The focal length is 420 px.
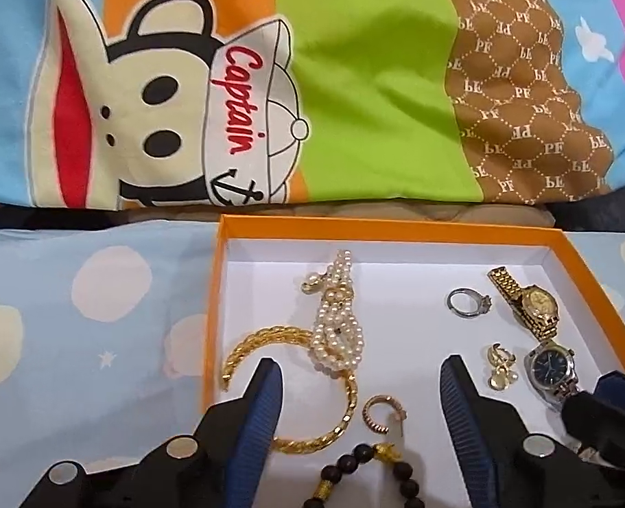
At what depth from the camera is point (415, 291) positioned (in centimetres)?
22.5

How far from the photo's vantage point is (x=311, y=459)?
153mm

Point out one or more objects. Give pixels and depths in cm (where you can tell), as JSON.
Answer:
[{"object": "striped cartoon-monkey blanket", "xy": [359, 16], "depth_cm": 28.6}, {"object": "gold watch", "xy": [533, 303], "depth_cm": 21.0}, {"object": "pearl strand", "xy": [339, 331]}, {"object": "gold chain bracelet", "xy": [256, 342]}, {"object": "silver ring", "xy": [467, 303]}, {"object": "light blue spotted pillow", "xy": [16, 359], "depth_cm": 16.7}]

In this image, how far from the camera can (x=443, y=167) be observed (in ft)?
1.11

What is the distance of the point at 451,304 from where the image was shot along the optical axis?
219 mm

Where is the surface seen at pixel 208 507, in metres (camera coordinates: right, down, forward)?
(-0.021, 0.048, 0.068)

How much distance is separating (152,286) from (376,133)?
21.4 centimetres

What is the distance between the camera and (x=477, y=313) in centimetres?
21.6

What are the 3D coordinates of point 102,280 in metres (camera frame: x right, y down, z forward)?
(-0.114, 0.014, 0.209)

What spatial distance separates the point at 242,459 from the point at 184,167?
0.747 ft

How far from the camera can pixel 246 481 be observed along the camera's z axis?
8.2 cm

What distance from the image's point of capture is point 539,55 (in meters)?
0.33

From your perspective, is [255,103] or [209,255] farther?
[255,103]

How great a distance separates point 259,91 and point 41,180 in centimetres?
17.9

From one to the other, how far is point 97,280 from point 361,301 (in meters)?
0.14

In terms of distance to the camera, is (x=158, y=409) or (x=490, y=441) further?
(x=158, y=409)

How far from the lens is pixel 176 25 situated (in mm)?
258

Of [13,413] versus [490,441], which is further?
[13,413]
